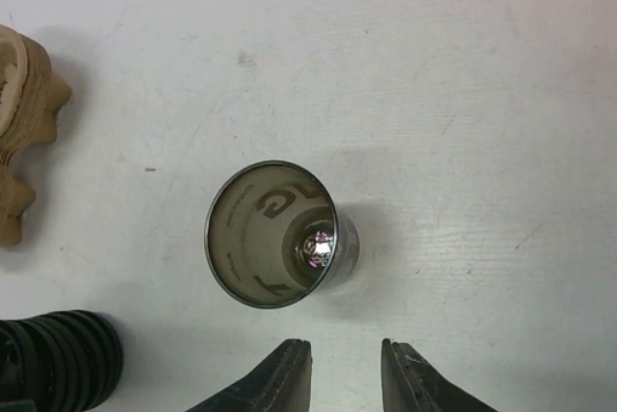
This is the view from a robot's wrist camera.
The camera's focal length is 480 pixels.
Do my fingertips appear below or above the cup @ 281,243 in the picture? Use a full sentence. The fingertips appear below the cup @ 281,243 in the picture.
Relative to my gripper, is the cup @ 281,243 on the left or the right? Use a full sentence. Measured against the claw, the cup @ 281,243 lies left.
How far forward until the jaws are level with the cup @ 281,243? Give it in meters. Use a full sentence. Only counting the approach direction, the cup @ 281,243 is forward of the fingertip plane by 0.170 m.
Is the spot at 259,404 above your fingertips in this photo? No.
